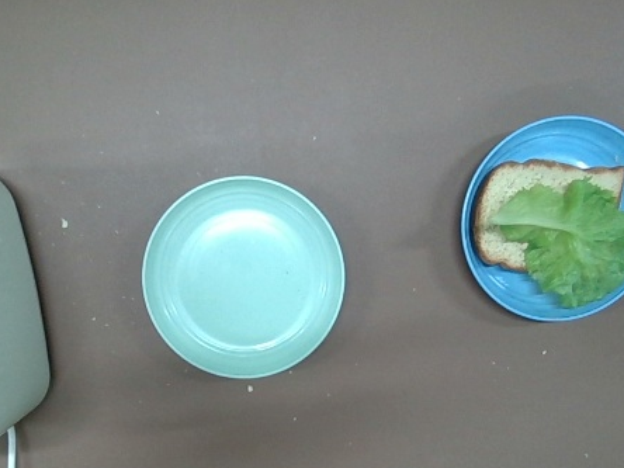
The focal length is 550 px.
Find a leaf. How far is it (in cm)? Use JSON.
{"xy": [582, 239], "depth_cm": 51.1}
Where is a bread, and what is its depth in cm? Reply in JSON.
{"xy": [513, 176], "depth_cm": 52.4}
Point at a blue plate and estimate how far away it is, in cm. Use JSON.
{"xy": [582, 141], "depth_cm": 53.5}
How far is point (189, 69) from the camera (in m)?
0.53
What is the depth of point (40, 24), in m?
0.52
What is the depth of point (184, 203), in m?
0.52
